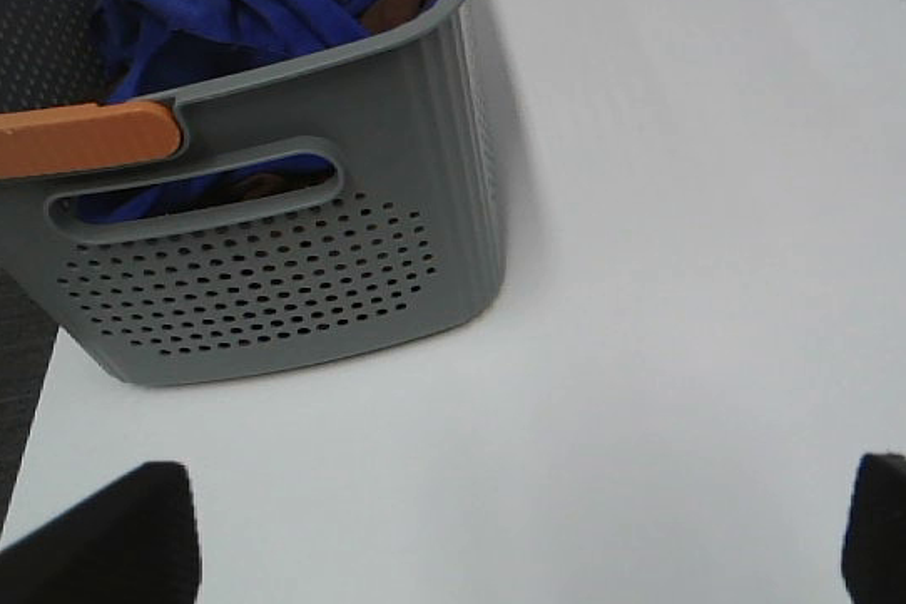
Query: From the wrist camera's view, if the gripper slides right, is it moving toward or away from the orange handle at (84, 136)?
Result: away from
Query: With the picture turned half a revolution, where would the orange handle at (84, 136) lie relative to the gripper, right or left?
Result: right
